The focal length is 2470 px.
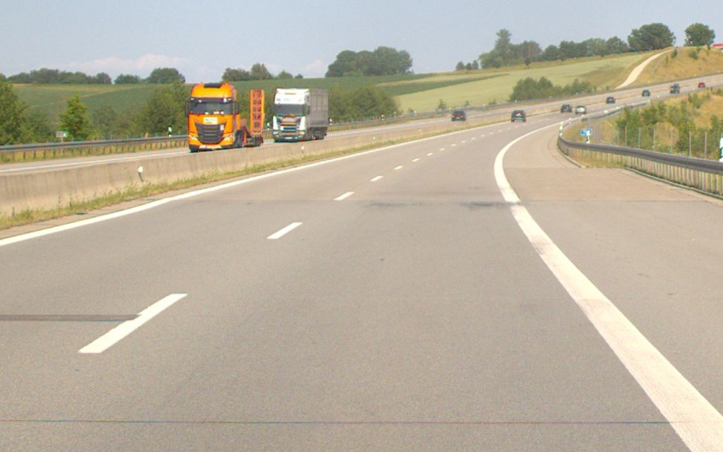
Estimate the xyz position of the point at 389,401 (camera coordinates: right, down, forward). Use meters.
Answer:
(0.16, 0.98, 13.86)

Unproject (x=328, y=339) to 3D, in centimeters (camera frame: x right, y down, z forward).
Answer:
(-23, 81, 1774)

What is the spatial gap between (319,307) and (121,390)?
677 cm

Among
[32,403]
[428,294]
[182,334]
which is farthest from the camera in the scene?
[428,294]

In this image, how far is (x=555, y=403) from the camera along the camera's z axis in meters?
13.8

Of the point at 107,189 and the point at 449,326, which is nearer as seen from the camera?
the point at 449,326

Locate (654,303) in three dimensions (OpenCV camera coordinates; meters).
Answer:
(2.54, 0.67, 21.37)

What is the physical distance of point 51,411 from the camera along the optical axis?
43.8 ft

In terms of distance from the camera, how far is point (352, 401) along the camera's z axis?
13894mm

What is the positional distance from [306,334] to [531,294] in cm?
479

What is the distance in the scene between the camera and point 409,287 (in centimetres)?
2380

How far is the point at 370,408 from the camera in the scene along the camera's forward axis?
13.5 metres

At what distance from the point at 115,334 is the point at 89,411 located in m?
4.89

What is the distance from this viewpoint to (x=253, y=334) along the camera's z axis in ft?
59.6

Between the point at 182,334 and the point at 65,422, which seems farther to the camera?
the point at 182,334

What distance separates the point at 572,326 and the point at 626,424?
6.36m

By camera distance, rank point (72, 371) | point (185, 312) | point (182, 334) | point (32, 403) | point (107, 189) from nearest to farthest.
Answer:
point (32, 403)
point (72, 371)
point (182, 334)
point (185, 312)
point (107, 189)

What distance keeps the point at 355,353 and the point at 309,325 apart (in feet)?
7.18

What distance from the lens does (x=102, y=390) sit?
47.0ft

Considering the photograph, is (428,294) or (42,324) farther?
(428,294)

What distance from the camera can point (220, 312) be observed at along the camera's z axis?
20172mm

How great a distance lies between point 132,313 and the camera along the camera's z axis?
20.0m

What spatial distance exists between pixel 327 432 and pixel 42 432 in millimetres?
1424
